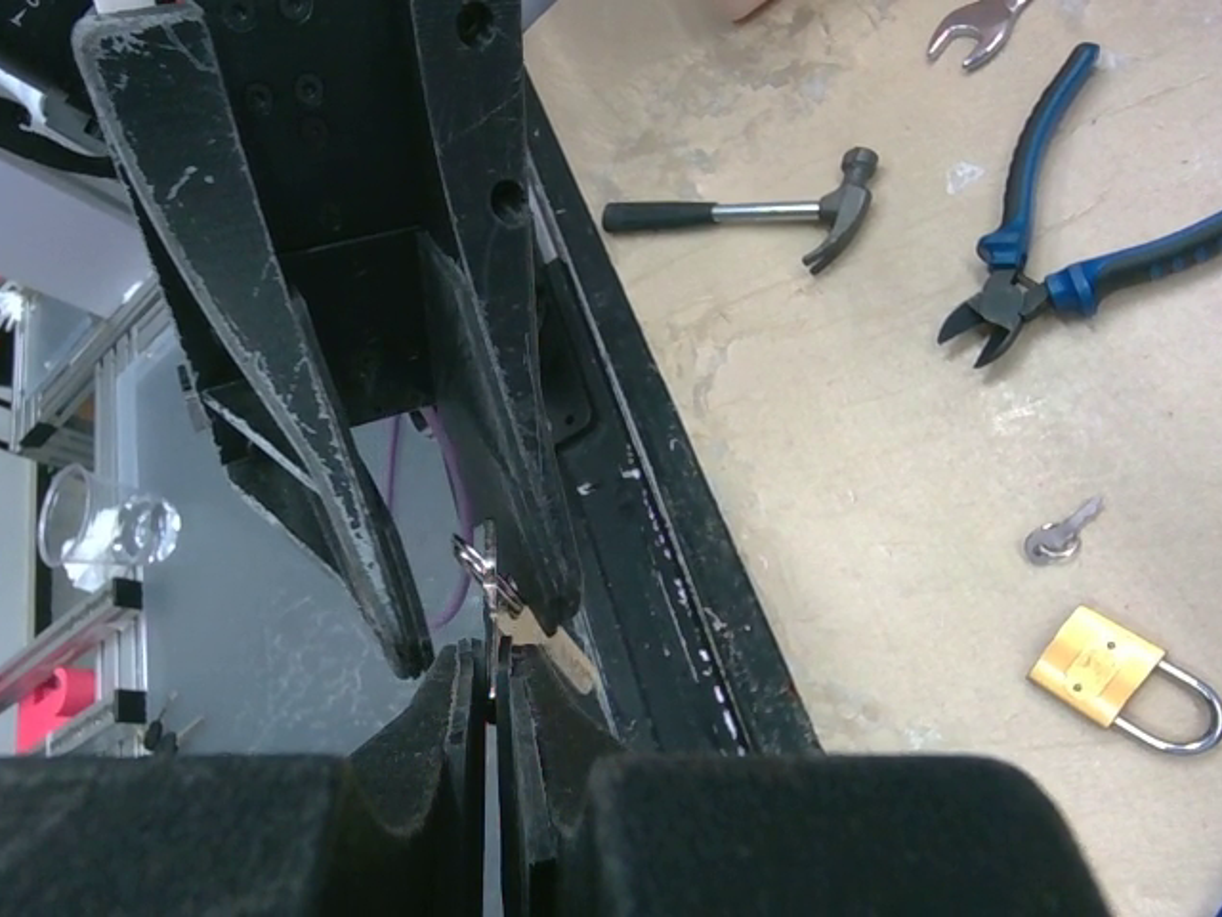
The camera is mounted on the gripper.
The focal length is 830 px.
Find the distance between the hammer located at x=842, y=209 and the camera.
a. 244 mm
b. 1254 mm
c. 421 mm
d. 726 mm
c
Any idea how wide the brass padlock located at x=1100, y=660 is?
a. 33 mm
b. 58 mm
a
